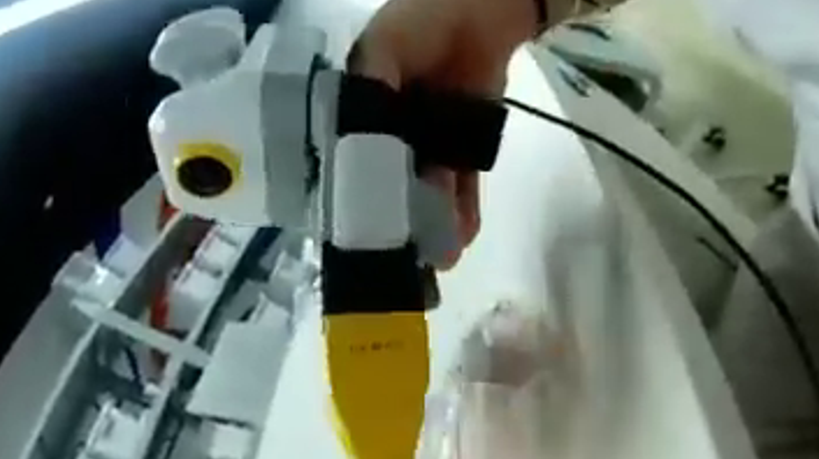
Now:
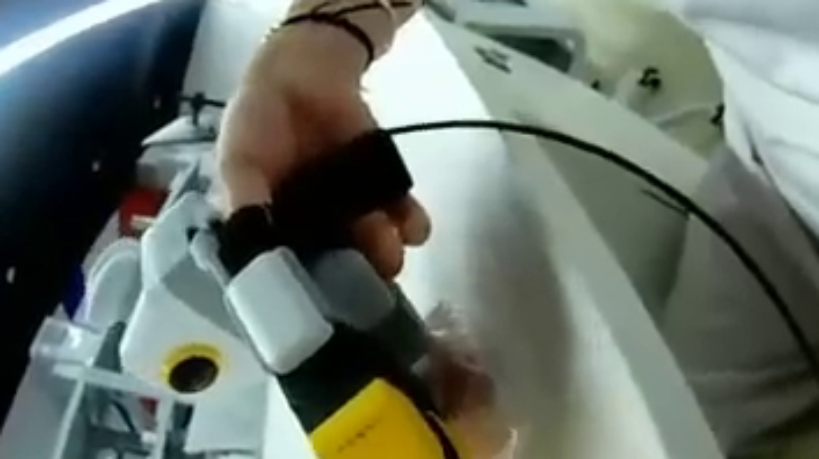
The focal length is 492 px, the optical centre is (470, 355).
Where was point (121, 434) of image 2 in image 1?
[125, 381]
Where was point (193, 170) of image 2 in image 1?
hidden
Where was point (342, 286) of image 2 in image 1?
moved
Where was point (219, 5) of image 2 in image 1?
out of view
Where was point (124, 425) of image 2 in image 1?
[129, 372]
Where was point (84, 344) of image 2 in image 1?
[107, 285]
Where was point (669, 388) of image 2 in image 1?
[710, 406]
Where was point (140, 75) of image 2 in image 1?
hidden
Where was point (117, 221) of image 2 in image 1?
hidden
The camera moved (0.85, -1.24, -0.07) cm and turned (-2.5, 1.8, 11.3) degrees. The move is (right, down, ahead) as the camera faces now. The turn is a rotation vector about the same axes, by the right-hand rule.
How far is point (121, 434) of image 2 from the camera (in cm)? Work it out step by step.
Same point in image 1: (125, 381)
Lens distortion: too large to triangulate
Depth ≈ 259.7 cm
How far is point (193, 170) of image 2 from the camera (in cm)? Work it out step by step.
Same point in image 1: hidden, so can't triangulate
Depth ≈ 377.3 cm
